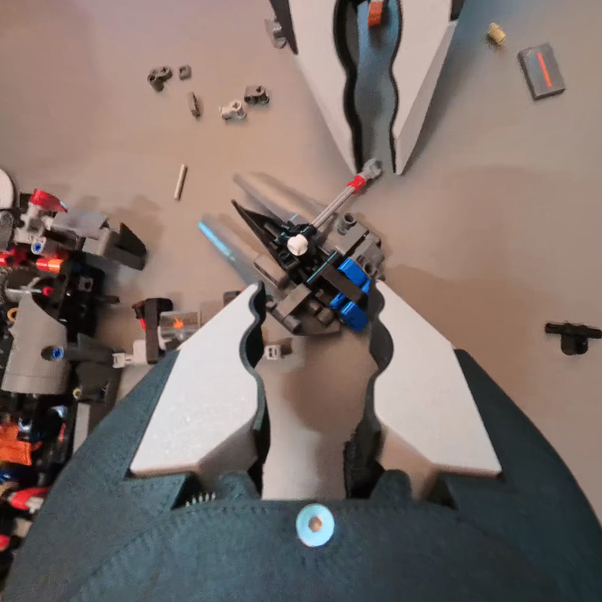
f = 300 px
point-to-point distance the sub-assembly near [319, 266]–the big half-built model near [35, 305] = 14.2 centimetres
the sub-assembly near [319, 266] camera range = 15.8 centimetres
the big half-built model near [35, 305] z-depth = 15.8 centimetres
the surface at [435, 138] z-depth = 18.1 centimetres
straight-line distance the surface at [145, 345] to the surface at [319, 307] = 10.6 centimetres
